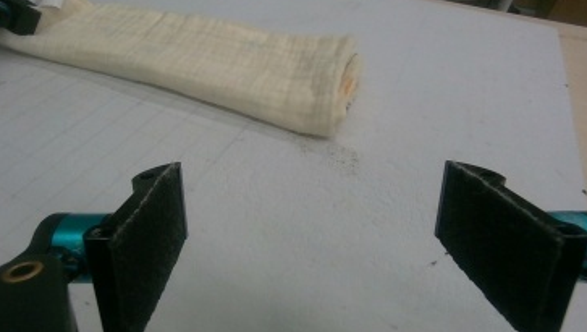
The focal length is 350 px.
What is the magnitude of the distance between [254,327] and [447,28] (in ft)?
1.116

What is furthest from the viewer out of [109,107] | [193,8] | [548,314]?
[193,8]

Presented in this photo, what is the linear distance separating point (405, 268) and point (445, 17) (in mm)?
312

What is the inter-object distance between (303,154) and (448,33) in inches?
9.15

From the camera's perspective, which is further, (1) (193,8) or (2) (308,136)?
(1) (193,8)

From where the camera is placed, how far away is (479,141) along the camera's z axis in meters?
0.232

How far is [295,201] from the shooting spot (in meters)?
0.187

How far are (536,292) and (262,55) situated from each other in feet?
0.719

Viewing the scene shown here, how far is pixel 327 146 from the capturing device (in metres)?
0.219

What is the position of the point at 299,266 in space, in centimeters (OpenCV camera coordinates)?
(0.3, 4.6, 16.0)

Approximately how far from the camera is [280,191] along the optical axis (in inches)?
7.51

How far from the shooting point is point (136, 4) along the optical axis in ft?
1.180

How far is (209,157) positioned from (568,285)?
0.172 m

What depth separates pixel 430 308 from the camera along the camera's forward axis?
0.151m

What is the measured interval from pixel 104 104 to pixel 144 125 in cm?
4.1

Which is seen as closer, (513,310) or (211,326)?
(513,310)

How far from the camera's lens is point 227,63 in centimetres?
24.3

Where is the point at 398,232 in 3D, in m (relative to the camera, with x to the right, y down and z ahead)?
(0.052, 0.033, 0.178)

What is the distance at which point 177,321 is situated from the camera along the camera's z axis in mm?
138

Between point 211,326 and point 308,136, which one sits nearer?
point 211,326

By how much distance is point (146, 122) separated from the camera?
224 mm

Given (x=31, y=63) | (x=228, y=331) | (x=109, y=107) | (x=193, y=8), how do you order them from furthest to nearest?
(x=193, y=8) → (x=31, y=63) → (x=109, y=107) → (x=228, y=331)

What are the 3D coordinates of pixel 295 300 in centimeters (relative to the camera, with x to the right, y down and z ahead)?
(0.0, 5.7, 14.9)
